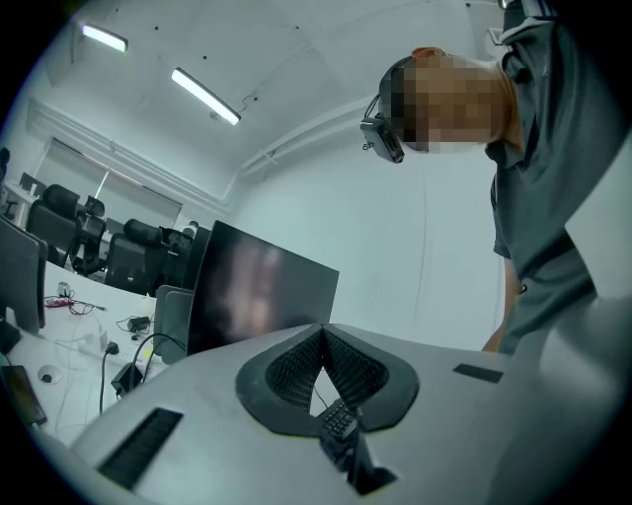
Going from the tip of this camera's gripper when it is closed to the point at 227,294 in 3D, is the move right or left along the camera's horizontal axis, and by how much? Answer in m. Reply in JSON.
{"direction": "left", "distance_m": 0.229}

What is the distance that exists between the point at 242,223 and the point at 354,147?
233.1 cm

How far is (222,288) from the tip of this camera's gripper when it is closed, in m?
0.31

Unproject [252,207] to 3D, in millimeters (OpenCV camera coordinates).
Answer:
(-1270, -854, 2666)

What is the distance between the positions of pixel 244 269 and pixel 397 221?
1.09 m

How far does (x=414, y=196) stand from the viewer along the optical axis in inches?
40.28

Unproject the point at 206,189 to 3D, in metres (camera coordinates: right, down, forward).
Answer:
(-2.055, -1.148, 2.258)

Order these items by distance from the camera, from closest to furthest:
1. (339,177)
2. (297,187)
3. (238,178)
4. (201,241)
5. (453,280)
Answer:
(201,241) < (453,280) < (339,177) < (297,187) < (238,178)

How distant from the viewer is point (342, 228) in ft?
4.39

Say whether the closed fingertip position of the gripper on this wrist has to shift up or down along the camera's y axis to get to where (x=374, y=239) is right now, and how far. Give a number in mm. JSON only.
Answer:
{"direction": "up", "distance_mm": 153}

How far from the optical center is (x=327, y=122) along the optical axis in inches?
57.03

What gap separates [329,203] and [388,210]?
634 mm

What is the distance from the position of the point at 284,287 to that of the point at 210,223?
10.383 feet

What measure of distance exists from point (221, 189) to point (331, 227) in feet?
8.10

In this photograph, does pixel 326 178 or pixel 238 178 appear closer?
pixel 326 178

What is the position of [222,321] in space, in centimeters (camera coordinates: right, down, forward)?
(-23.7, 17.2, 31.3)

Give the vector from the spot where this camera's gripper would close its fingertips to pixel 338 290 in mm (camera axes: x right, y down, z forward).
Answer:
(151, 257, 1058)

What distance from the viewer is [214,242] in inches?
11.67

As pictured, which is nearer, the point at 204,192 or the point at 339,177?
the point at 339,177

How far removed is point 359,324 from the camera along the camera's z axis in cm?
98.1

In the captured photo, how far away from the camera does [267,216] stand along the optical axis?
2199 millimetres

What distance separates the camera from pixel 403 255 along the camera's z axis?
959 millimetres

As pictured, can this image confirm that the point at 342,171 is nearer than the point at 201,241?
No

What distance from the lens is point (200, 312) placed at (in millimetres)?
272

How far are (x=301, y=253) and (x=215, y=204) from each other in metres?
2.33

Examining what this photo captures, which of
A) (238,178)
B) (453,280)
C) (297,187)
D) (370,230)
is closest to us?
(453,280)

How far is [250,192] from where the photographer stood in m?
3.01
